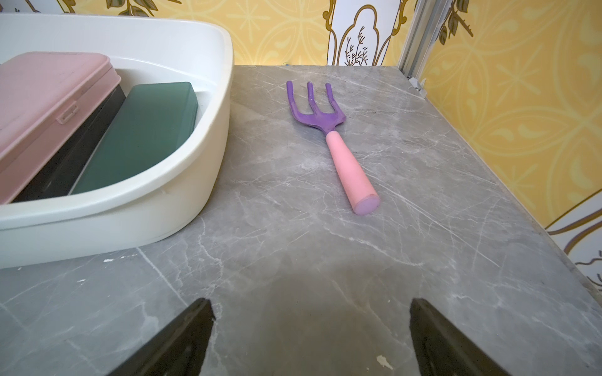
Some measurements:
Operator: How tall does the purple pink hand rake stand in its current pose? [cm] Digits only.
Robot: 2.5
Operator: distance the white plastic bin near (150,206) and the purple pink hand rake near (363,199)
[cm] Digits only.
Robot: 16.0
